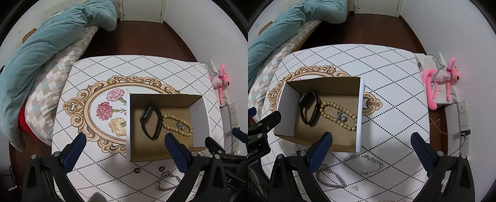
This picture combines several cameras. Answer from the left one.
> What's the range from the camera to the floral medallion at pixel (108, 108)?
About 23.9 centimeters
> Measure the straight-line distance from the floral medallion at pixel (108, 108) to the spot at (107, 157).
About 12.0 centimeters
> The spot at (107, 157) vs the spot at (177, 86): is the first one nearer the camera? True or false?
True
> The spot at (48, 133) vs the spot at (133, 26): is the first one nearer the camera? True or false?
True
> Find the real distance, not the image one, between the spot at (177, 86) and the spot at (72, 95).
About 32.3 centimeters
> The spot at (138, 133) is how far from the camera?
About 21.1 centimeters
> How far from the spot at (133, 26) is the spot at (138, 133)?
About 180.5 centimeters
> Which has the larger distance to the camera, the spot at (109, 154) or the spot at (72, 95)?
The spot at (72, 95)
